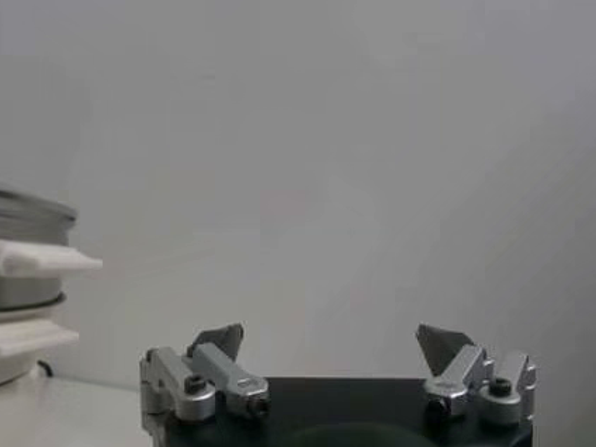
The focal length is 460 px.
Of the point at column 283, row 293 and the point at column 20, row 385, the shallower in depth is the point at column 20, row 385.
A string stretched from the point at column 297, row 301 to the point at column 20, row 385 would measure 34.5 cm.
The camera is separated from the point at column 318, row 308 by 62.9 cm.
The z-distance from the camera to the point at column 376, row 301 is 62.1 cm.
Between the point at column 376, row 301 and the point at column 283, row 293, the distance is 12.7 cm.
